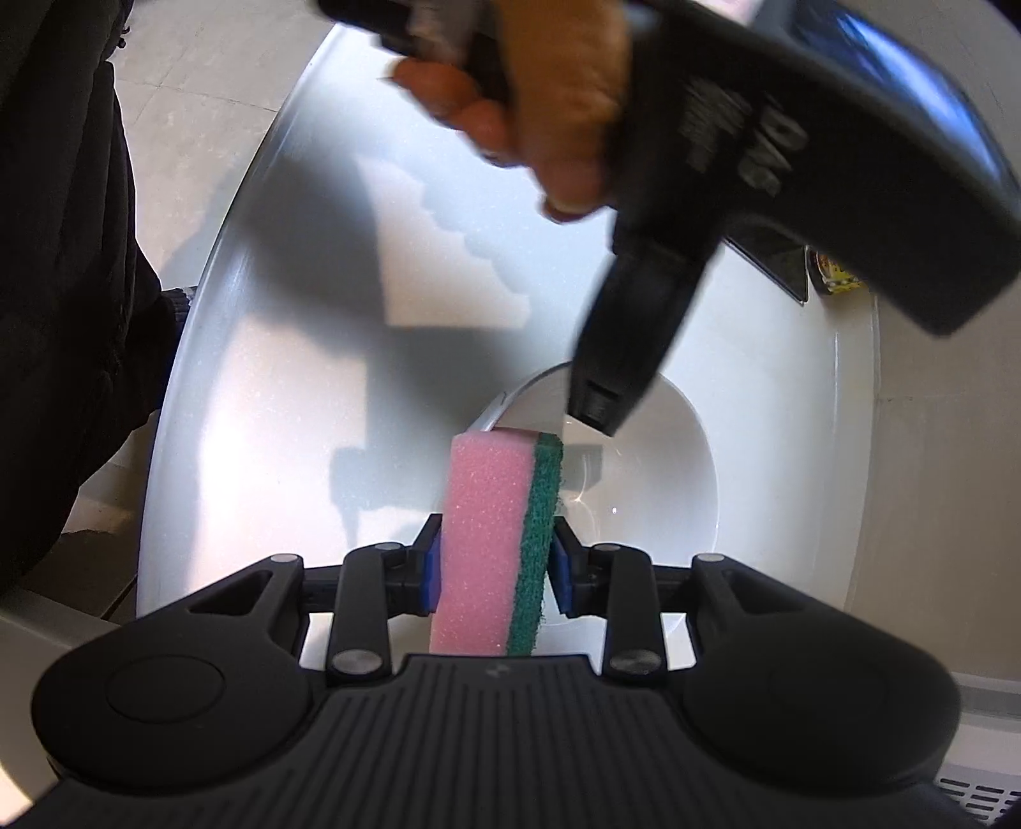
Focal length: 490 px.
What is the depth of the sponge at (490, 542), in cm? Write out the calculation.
Real size ~ 2.7 cm
Edge pixels: (440, 536), (548, 550)
Apparent size = sqrt((548 - 440)**2 + (550 - 536)**2) = 109 px
Depth = focal length * real size / apparent size = 490 * 2.7 / 109 = 12.1 cm
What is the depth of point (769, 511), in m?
0.38
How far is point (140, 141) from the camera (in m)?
0.78
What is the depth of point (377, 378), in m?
0.25
